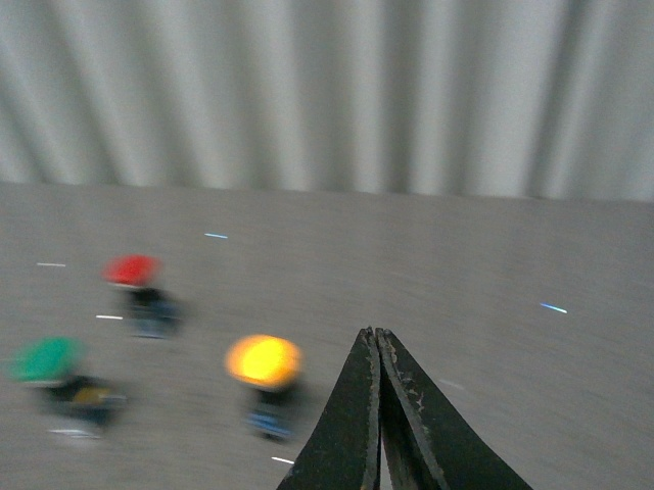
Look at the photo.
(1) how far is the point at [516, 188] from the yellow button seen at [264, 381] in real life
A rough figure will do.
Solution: 19 inches.
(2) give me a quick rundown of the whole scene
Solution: Three small items with round red, green and yellow tops and dark lower parts sit on the left half of a grey surface. A dark pointed gripper comes up from the bottom edge, and a pale grey curtain hangs behind. The items look blurry and the right side of the surface is mostly empty.
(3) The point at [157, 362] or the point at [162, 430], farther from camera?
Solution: The point at [157, 362].
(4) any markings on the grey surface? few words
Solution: short thin light streaks
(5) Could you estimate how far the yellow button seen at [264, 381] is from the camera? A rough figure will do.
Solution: 10 inches.
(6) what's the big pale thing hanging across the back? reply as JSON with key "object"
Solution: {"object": "curtain"}
